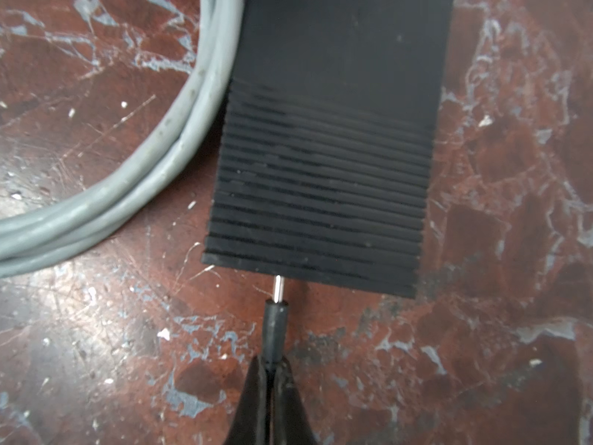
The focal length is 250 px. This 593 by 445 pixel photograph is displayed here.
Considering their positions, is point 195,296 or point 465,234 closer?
point 195,296

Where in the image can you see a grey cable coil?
[73, 215]

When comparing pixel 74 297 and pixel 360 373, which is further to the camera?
pixel 360 373

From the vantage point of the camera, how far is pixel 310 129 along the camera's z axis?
0.078 meters

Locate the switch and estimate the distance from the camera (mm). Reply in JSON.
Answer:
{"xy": [327, 173], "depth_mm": 79}

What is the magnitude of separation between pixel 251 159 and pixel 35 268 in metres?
0.083

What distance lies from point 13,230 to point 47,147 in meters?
0.032

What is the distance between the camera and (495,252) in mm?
122

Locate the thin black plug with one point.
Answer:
(275,331)

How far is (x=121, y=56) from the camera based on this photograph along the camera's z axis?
0.287ft

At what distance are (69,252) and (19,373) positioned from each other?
45 millimetres

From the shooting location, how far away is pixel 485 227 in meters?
0.121

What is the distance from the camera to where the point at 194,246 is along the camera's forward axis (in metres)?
0.092

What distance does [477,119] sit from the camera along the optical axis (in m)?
0.122

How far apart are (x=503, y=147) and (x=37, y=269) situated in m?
0.193

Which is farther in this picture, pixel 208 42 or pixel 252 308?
pixel 252 308

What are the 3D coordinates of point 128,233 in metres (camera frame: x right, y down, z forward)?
(-0.063, 0.004, 0.087)

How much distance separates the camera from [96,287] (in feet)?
0.274

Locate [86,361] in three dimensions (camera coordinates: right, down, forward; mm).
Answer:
(-77, 47, 82)

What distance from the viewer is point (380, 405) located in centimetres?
10.8
